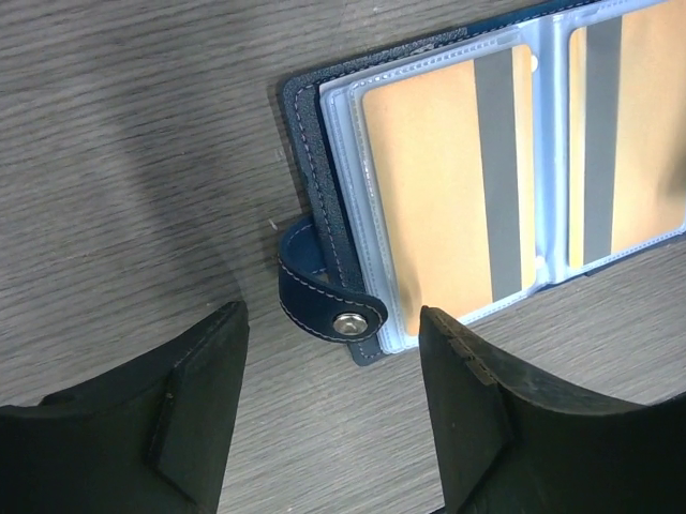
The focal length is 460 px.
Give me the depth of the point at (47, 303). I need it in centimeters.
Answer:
Approximately 13.1 centimeters
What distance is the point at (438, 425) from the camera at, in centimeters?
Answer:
Approximately 12.2 centimeters
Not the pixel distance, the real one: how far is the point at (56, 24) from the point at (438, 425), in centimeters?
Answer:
Approximately 13.6 centimeters
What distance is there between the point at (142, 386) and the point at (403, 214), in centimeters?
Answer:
Approximately 8.7 centimeters
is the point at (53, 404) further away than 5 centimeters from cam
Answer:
Yes
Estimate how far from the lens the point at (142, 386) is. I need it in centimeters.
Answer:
Approximately 8.2 centimeters
